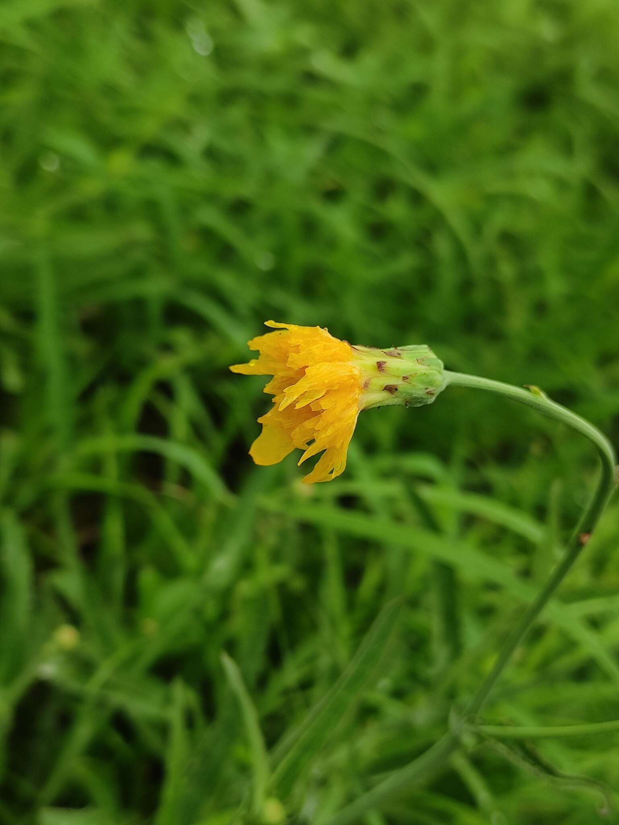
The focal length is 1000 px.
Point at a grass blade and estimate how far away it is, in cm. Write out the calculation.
Pixel: (334, 703)
Edge pixels: (276, 794), (401, 602)
Apparent size = sqrt((401 - 276)^2 + (794 - 602)^2) = 229 px
True size: about 3.8 cm
Distance = focal length * true size / apparent size = 1000 * 3.8 / 229 = 16.6 cm
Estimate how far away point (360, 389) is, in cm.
14.2
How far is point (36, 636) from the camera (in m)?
0.224
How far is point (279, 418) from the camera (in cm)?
14.2
